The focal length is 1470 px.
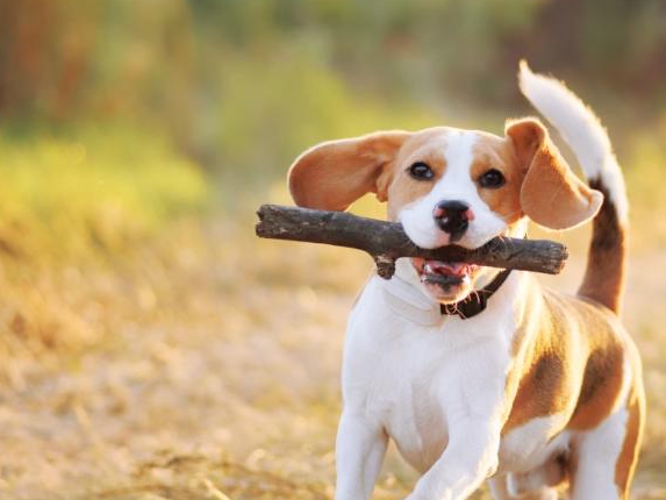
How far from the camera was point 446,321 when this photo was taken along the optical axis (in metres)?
3.36

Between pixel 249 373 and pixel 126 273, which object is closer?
pixel 249 373

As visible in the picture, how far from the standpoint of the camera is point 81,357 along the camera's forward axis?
6.29 m

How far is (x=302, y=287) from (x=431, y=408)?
15.0ft

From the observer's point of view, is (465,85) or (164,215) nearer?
(164,215)

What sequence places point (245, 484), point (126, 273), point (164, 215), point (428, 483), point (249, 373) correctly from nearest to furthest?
point (428, 483) < point (245, 484) < point (249, 373) < point (126, 273) < point (164, 215)

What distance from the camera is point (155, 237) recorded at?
855 cm

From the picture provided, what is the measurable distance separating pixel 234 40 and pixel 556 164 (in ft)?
38.9

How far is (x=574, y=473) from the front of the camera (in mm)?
3811

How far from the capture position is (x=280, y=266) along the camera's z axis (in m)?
8.20

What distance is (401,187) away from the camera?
3.45 meters

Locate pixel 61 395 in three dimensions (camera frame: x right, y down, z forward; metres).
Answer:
(-1.03, 0.56, 5.75)

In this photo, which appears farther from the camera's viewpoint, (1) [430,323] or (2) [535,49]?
(2) [535,49]

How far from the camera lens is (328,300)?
7667 millimetres

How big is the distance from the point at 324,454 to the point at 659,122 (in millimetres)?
11037

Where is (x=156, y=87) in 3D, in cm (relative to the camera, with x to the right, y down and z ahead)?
(-146, -135, 1248)

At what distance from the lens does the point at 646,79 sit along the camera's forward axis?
16.5 m

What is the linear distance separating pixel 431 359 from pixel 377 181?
0.54 metres

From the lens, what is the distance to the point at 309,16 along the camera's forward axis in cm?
1690

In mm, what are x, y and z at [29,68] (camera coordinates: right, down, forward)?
(-2089, -1258, 10441)

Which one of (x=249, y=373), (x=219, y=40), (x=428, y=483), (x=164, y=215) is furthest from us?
(x=219, y=40)

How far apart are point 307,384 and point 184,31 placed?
761 cm

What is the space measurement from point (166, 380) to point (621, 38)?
452 inches
